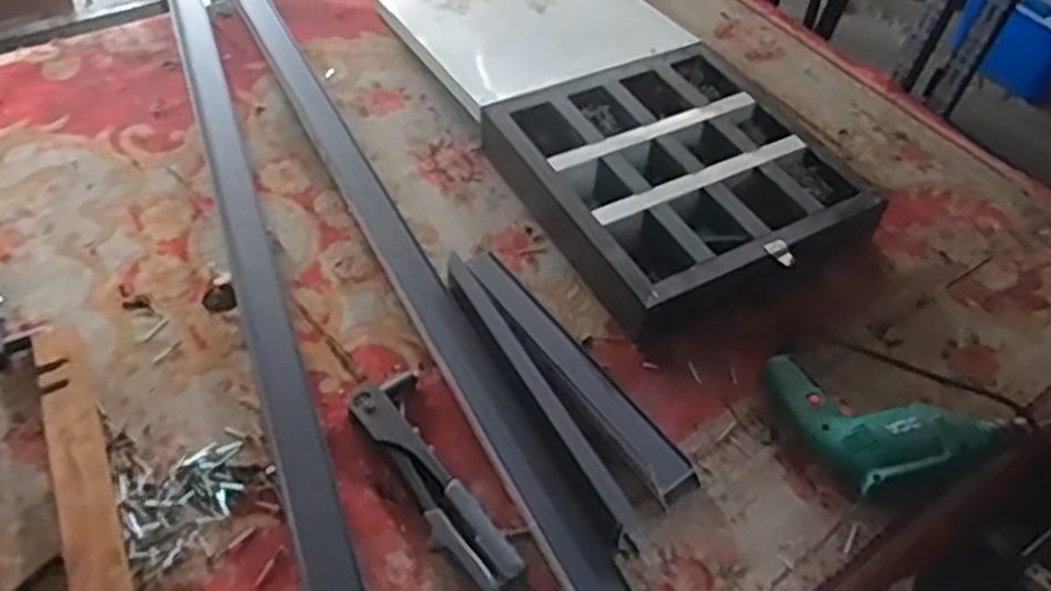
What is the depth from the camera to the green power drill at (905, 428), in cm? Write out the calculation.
Edge pixels: (765, 365), (1006, 441)
Physical span across the view: about 26.1 cm
Span in the image = sqrt((1006 - 765)^2 + (441 - 365)^2) = 253 px
Focal length: about 850 px
Distance from the camera = focal length * physical span / span in the image = 850 * 26.1 / 253 = 87.7 cm
